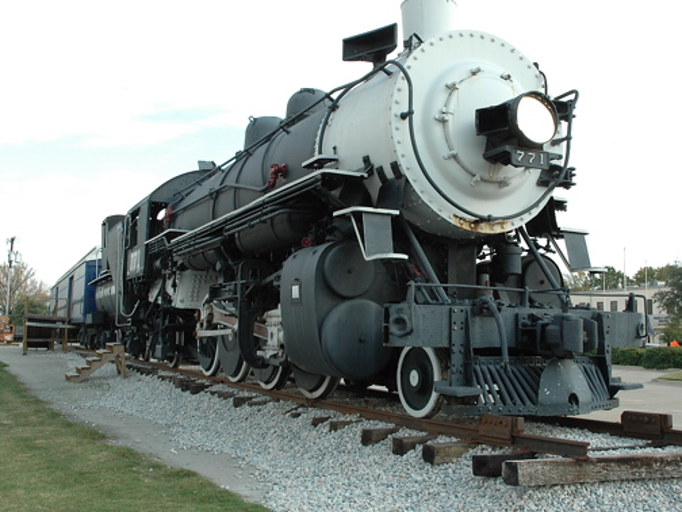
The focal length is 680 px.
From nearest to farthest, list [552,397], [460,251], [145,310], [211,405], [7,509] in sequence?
[7,509] → [552,397] → [460,251] → [211,405] → [145,310]

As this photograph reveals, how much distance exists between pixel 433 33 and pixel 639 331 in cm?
377

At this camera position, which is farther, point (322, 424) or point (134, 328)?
point (134, 328)

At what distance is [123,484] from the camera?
523 cm

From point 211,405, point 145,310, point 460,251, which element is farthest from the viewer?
point 145,310

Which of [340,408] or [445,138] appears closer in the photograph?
[445,138]

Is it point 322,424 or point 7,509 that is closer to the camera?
point 7,509

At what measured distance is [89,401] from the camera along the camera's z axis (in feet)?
35.4

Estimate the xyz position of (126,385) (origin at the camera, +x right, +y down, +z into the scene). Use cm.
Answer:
(-393, 237, 1258)

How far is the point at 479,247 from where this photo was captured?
24.2ft

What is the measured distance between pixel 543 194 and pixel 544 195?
0.02 metres

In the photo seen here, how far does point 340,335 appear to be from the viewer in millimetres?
6188

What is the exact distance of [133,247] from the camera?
1482cm

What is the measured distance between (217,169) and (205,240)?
2230mm

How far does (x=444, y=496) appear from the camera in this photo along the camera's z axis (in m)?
4.46

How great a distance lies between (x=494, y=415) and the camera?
527cm

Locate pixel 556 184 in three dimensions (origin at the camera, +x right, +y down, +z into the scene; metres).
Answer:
(2.28, -0.75, 7.06)

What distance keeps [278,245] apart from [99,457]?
298 cm

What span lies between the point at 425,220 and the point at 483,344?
4.52 feet

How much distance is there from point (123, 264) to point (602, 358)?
11.5 metres

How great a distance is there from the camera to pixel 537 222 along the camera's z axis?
25.2 feet

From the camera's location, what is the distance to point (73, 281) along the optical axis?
86.8ft

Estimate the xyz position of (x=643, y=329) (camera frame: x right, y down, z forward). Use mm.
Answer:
(3083, 751, 6819)
